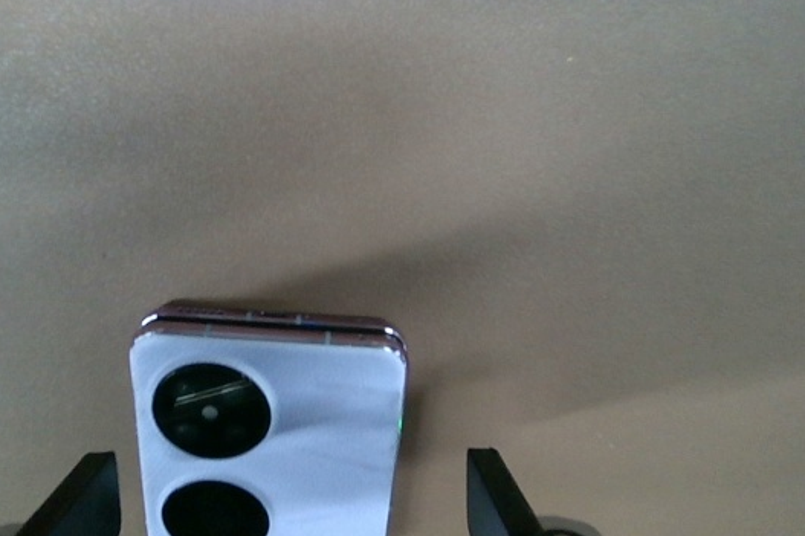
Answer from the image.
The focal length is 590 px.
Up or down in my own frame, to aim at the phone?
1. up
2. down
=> 1
